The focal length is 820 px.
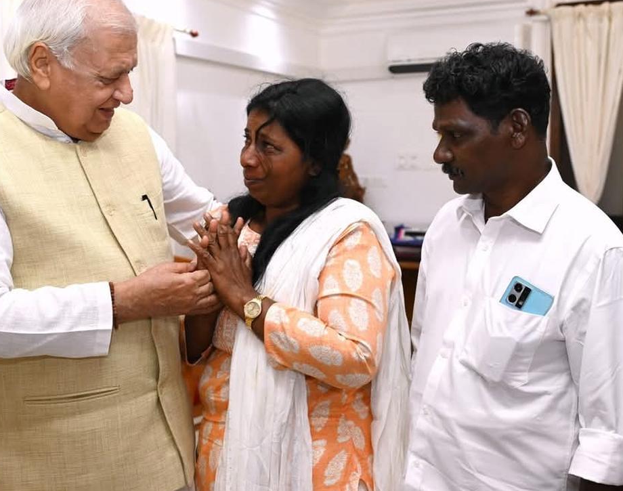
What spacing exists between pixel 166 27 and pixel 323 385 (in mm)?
3935

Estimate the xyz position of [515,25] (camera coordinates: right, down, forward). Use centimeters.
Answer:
(164, -177, 659)

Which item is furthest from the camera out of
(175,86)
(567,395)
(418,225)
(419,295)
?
(418,225)

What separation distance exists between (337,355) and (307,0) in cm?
581

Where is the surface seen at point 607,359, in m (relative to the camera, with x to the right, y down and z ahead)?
(0.49, 0.19, 1.37)

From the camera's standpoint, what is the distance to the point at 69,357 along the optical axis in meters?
1.60

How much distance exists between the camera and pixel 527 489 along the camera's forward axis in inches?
58.8

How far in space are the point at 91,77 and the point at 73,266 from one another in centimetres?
37

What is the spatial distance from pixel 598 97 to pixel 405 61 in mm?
1619

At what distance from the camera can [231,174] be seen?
6.29 metres

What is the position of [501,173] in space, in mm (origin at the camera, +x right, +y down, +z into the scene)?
(348, -132, 1509)

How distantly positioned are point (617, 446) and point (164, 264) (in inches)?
35.3

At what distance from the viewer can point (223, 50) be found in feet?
19.7

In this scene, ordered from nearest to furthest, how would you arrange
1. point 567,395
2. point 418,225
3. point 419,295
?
point 567,395 < point 419,295 < point 418,225

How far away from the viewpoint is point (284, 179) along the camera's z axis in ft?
5.83

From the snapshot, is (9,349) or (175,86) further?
(175,86)

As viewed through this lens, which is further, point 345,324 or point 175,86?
point 175,86

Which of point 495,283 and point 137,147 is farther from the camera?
point 137,147

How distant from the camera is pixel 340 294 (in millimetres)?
1655

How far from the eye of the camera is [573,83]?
6387mm

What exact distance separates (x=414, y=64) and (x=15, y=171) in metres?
5.78

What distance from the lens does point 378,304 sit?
168 centimetres

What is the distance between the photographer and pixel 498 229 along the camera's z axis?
1.55 metres
